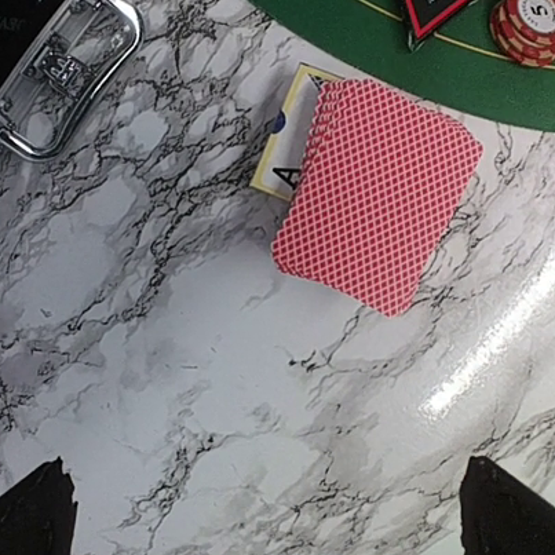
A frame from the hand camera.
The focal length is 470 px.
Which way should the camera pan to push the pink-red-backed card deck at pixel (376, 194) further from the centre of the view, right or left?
left
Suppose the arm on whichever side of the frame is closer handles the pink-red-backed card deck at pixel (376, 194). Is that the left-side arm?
no
